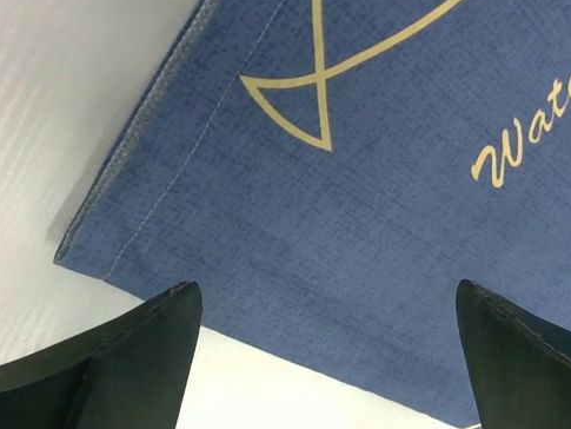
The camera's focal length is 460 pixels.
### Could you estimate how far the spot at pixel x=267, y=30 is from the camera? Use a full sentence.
In camera coordinates, the spot at pixel x=267, y=30 has a depth of 177 mm.

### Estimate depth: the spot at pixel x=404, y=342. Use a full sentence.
In camera coordinates, the spot at pixel x=404, y=342 has a depth of 262 mm.

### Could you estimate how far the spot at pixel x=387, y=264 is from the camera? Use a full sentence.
The image puts the spot at pixel x=387, y=264 at a depth of 237 mm.

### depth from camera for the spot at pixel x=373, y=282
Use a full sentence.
The camera sees the spot at pixel x=373, y=282 at a depth of 240 mm.

